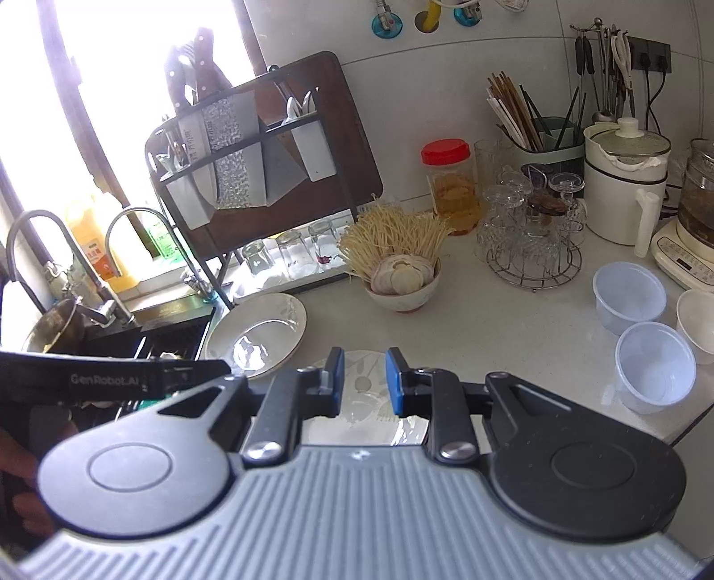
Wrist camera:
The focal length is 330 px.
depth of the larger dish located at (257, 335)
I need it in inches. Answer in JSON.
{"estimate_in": 21.4}
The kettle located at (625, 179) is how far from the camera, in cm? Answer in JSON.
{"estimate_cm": 38.9}
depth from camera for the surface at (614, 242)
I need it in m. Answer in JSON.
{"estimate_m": 0.470}
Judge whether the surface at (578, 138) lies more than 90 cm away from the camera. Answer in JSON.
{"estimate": false}
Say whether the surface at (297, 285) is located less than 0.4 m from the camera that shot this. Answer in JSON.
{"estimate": false}
